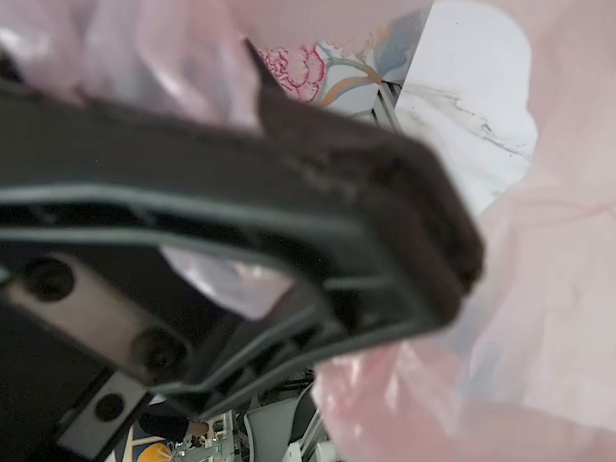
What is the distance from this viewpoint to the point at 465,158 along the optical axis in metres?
0.404

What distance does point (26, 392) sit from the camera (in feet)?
0.298

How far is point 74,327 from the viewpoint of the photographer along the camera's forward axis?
0.259 feet

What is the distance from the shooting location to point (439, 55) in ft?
1.475

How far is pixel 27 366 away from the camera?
91mm

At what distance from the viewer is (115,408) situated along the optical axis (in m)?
0.105

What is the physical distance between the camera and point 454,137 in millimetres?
425

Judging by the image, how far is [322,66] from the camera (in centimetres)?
55.3

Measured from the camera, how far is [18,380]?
90 millimetres
